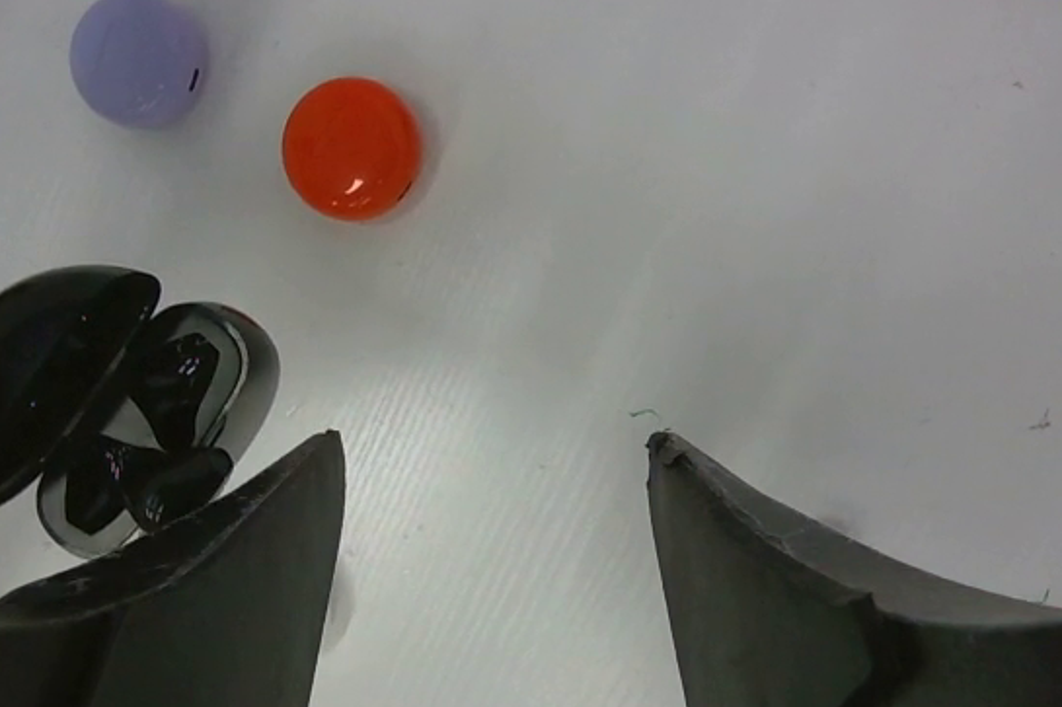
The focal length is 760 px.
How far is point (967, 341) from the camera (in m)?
0.244
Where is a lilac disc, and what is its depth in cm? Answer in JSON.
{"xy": [139, 47], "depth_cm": 27.4}
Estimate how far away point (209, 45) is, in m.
0.286
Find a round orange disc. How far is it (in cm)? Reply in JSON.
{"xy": [351, 147], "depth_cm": 25.9}
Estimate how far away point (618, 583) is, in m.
0.266
